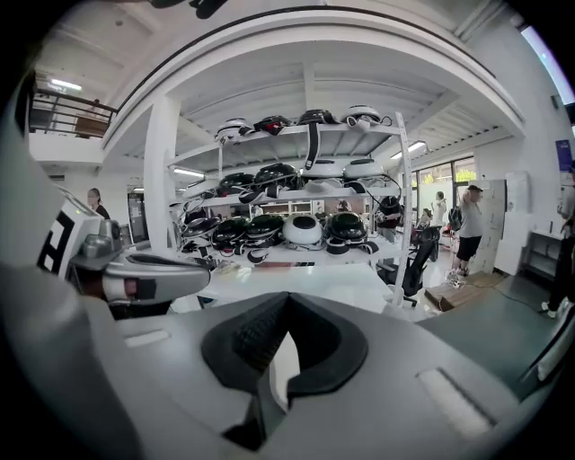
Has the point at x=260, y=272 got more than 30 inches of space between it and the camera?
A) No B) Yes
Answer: B
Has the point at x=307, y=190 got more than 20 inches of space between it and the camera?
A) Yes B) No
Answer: A
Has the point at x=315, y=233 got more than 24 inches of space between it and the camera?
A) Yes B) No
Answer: A
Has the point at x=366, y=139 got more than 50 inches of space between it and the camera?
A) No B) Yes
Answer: A
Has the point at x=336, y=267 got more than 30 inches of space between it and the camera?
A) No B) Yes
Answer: B
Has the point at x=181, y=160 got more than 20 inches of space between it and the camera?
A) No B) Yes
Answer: B
